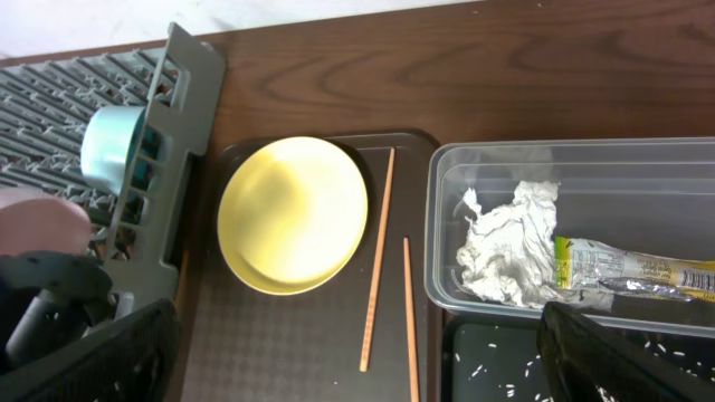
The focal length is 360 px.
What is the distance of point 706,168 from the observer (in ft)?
1.013

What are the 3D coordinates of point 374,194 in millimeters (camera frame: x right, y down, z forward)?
(23, -5, 410)

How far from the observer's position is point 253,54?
1.739 feet

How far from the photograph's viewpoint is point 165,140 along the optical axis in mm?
441

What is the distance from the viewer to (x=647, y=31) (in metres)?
0.383

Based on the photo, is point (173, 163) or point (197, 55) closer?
point (173, 163)

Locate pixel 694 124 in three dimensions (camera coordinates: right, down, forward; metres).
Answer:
(0.327, -0.072, 0.345)

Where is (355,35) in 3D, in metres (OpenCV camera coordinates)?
(0.002, -0.222, 0.488)

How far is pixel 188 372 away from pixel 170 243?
0.493ft

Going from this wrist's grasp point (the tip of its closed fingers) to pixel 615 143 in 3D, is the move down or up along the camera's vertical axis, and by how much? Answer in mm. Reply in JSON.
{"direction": "up", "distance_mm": 80}

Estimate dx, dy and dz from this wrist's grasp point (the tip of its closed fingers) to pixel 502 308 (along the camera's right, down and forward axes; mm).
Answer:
(118, 52, 192)

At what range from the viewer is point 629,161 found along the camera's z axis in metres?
0.315

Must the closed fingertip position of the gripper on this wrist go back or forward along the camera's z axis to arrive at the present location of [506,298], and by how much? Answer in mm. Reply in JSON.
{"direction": "forward", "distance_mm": 220}

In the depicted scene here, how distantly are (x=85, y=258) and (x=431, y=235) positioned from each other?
0.841 feet

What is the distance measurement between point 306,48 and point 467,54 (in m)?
0.217

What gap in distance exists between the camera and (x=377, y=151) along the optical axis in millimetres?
425

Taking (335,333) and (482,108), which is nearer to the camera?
(335,333)

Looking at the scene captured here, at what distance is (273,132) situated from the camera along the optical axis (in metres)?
0.478

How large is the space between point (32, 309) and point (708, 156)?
493 millimetres

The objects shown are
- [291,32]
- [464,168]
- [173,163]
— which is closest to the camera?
[464,168]

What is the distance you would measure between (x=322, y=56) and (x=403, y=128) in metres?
0.165

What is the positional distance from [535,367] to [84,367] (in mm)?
351

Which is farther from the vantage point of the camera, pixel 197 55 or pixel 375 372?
pixel 197 55

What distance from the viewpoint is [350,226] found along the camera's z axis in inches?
15.99

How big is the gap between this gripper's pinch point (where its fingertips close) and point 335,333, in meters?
0.301

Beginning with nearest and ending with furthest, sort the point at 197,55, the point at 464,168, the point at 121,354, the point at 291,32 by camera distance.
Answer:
the point at 121,354 < the point at 464,168 < the point at 197,55 < the point at 291,32

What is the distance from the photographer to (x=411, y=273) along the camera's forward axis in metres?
0.373
